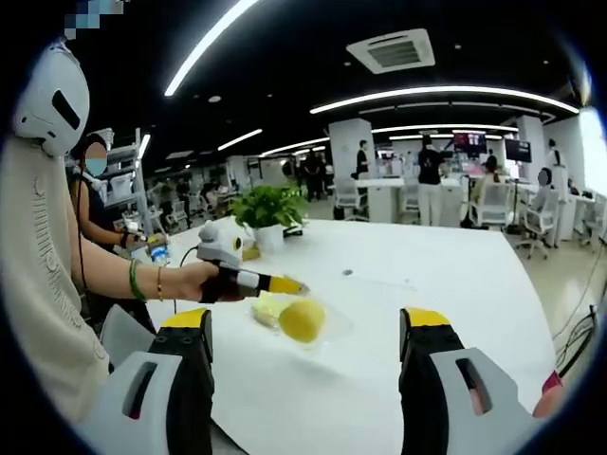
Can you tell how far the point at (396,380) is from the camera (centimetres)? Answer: I'd estimate 24.9 centimetres.
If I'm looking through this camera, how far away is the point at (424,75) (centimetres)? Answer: Somewhere near 230.3 centimetres.
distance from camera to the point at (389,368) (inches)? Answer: Looks like 11.1 inches.
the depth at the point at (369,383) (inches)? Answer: Around 10.3 inches.
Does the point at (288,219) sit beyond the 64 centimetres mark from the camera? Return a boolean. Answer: true
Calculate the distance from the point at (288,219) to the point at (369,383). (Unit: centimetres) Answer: Close to 77.2 centimetres.
